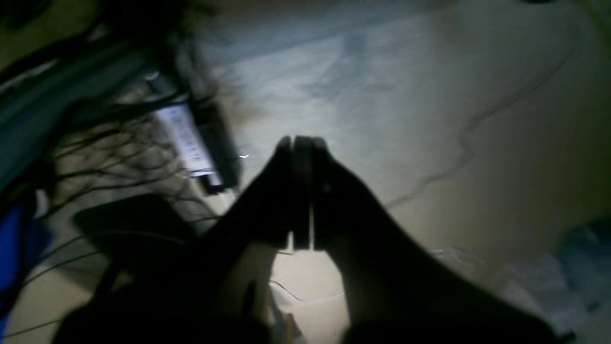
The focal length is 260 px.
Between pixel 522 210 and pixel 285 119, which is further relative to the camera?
pixel 522 210

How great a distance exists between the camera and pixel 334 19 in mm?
203

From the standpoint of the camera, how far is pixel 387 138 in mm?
260

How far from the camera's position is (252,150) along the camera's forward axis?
259 millimetres

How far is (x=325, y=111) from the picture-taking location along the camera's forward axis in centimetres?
24.4

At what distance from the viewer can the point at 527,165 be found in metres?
0.279

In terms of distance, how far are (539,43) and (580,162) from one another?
0.155m

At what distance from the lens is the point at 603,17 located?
0.659 ft

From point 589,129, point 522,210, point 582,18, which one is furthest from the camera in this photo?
point 522,210

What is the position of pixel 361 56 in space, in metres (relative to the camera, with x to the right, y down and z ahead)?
(0.047, -0.097, 0.218)

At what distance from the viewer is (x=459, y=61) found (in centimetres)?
22.1

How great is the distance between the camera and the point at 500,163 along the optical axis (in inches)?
10.88

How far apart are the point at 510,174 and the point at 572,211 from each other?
115 millimetres

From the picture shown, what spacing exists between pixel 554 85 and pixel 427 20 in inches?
5.55

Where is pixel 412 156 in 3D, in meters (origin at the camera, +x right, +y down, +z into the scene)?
(0.111, -0.016, 0.271)

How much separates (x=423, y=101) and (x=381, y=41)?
6.8 cm

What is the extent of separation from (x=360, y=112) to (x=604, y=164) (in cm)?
28.3

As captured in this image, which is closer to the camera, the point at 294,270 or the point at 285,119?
the point at 285,119

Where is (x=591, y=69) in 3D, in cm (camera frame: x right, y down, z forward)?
(25.5, -9.2, 22.7)

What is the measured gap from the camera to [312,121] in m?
0.248

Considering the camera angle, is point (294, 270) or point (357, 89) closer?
point (357, 89)

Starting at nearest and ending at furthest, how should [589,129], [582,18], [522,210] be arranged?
[582,18], [589,129], [522,210]
